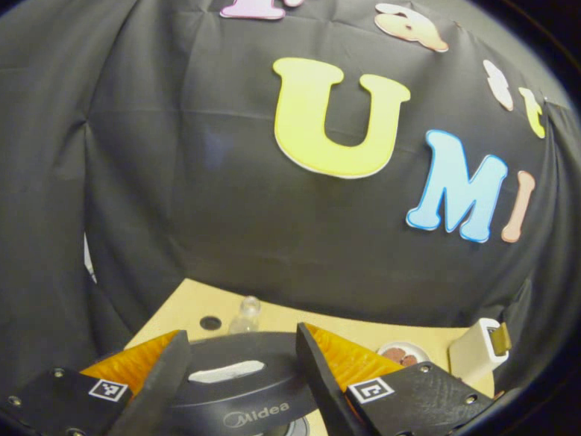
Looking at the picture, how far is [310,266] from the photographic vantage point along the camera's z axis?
67.8 cm

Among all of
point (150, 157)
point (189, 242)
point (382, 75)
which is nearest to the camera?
point (382, 75)

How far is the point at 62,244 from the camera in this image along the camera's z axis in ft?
1.552

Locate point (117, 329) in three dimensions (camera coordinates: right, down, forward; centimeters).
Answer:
(-77.4, 60.0, 77.0)

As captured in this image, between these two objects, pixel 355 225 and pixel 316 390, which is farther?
pixel 355 225

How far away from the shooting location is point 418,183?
1.948 ft

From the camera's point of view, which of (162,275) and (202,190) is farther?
(162,275)

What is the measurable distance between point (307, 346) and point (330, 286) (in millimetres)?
616

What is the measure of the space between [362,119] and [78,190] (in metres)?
0.853

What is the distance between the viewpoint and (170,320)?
20.96 inches

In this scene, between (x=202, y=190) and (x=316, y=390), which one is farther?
(x=202, y=190)

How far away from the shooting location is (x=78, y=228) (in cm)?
53.7

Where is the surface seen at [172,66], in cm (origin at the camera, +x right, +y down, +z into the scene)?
(-29.9, -48.8, 47.6)

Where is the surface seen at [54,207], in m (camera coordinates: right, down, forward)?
(-0.667, -0.042, 0.431)

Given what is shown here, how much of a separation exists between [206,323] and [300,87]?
74.8 centimetres

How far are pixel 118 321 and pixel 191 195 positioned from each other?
80.6 centimetres

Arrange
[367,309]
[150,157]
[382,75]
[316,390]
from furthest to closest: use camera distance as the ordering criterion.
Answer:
[367,309] > [150,157] > [382,75] > [316,390]

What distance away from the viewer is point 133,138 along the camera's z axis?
21.07 inches

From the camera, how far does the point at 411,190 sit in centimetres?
60.1

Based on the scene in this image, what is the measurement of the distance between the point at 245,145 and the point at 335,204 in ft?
0.936

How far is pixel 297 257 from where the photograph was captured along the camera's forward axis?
0.667 m

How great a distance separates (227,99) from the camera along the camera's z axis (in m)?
0.522

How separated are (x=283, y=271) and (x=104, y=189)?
64.7 cm
